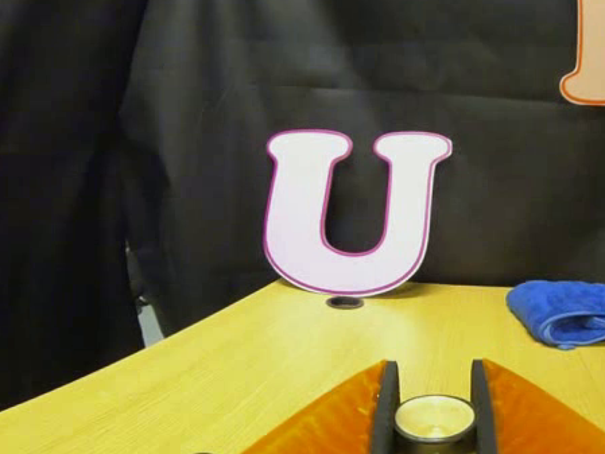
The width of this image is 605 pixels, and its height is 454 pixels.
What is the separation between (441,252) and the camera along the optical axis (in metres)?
0.669

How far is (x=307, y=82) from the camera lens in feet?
2.258

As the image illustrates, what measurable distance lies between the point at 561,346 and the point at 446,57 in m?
0.498

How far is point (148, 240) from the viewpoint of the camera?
0.726 metres

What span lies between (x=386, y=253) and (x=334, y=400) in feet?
1.718

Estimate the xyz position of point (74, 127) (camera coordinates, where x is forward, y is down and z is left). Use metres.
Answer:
(0.572, -0.148, 0.354)

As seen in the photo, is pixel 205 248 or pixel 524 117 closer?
pixel 524 117

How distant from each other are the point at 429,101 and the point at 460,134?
0.252ft

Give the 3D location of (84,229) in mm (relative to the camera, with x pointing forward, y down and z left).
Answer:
(629, 16, 353)

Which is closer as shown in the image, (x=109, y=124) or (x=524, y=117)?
(x=524, y=117)

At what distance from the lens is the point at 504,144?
584 mm

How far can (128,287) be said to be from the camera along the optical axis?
733mm

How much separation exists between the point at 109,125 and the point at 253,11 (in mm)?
331

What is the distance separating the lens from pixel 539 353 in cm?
38.9

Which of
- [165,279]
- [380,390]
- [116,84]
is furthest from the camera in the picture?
[165,279]

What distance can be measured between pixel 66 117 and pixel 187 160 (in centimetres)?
21.8

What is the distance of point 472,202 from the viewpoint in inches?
24.87

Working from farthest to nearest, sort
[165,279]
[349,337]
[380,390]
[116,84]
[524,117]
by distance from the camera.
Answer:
[165,279], [116,84], [524,117], [349,337], [380,390]

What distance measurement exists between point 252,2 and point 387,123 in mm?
351

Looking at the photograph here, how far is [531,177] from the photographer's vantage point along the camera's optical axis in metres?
0.579

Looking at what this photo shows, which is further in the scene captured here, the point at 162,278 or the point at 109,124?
the point at 162,278

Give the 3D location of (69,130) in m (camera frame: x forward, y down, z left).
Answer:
(0.563, -0.141, 0.359)

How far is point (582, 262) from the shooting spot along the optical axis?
58.0 cm
